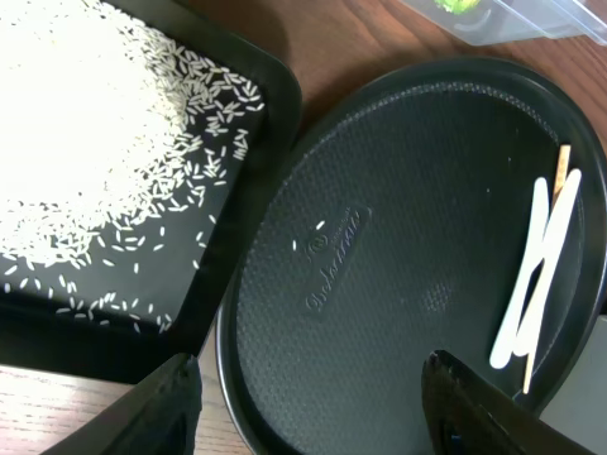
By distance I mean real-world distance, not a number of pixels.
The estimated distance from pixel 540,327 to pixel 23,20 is 449 mm.
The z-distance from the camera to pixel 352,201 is 281 mm.
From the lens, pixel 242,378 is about 281 mm away.
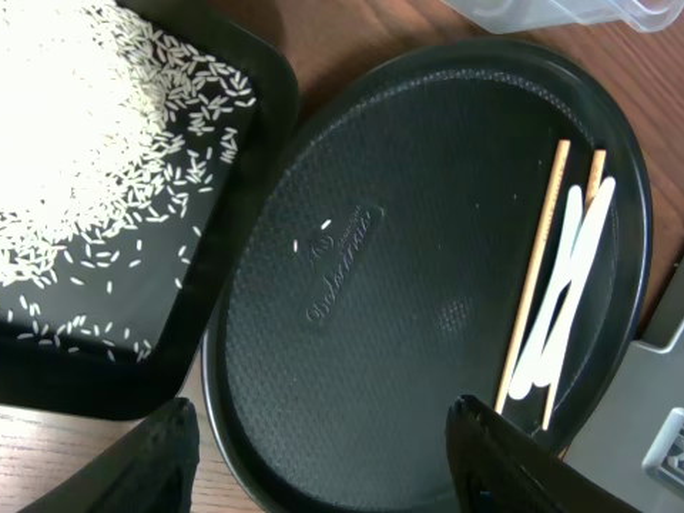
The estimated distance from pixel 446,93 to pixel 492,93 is 35 mm.
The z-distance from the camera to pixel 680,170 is 403 mm.
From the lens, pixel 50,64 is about 195 mm away.
